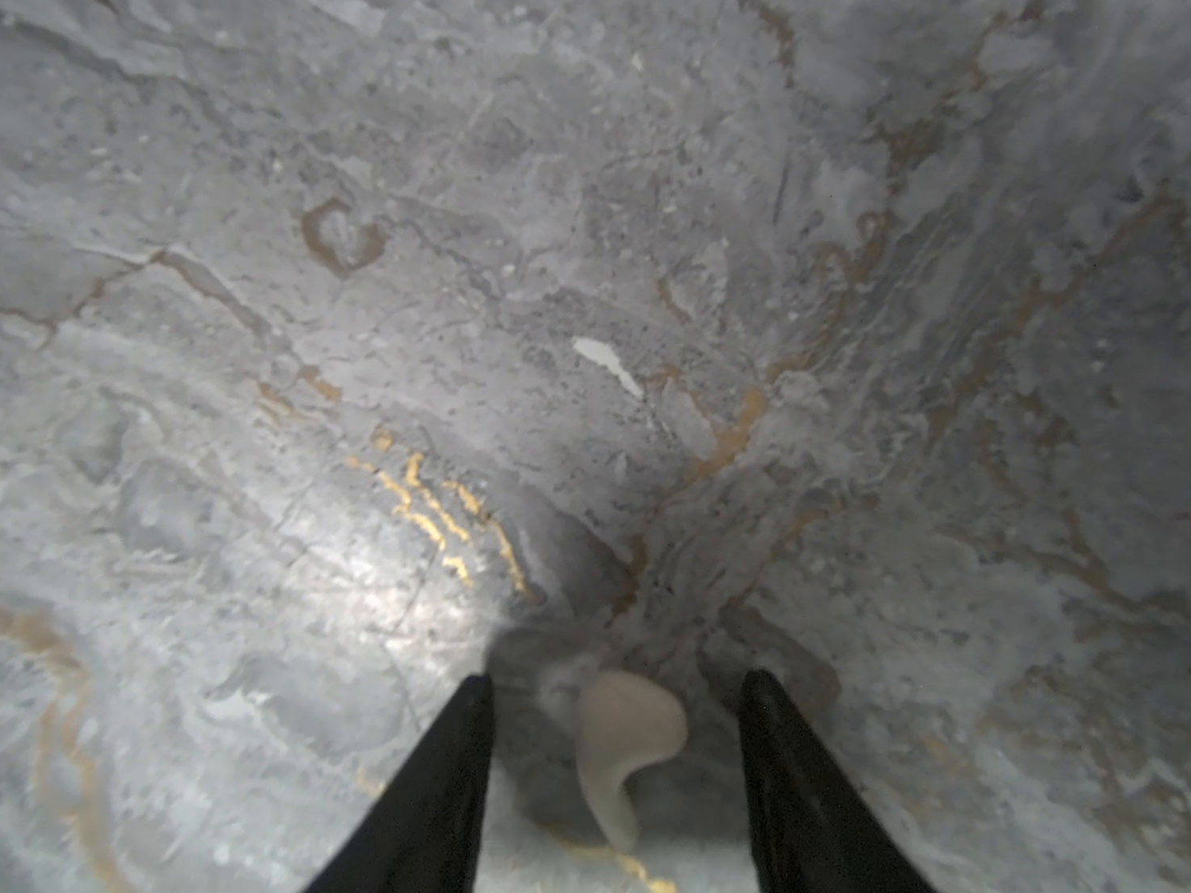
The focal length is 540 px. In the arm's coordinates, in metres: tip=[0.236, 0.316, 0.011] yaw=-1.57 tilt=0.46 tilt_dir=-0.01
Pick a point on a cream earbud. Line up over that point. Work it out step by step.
Cream earbud: at (623, 738)
Spot straight below the gripper: (623, 703)
Offset right in the picture ≈ 0.001 m
Offset up in the picture ≈ -0.006 m
Picture right, in the arm's axes = (cos(yaw), sin(yaw)) = (cos(-1.57), sin(-1.57)) = (0.001, -1.000)
Picture up, in the arm's axes = (-sin(yaw), cos(yaw)) = (1.000, 0.001)
Move = offset right × picture right + offset up × picture up = 0.001 × (0.001, -1.000) + (-0.006) × (1.000, 0.001) = (-0.006, -0.001) m
Goal = tip + move = (0.236, 0.316) + (-0.006, -0.001) = (0.230, 0.315) m
Length of the move = √((-0.006)² + (-0.001)²) = 0.006 m
Lined up to begin with (within 0.02 m)? 0.006 < 0.02, so yes
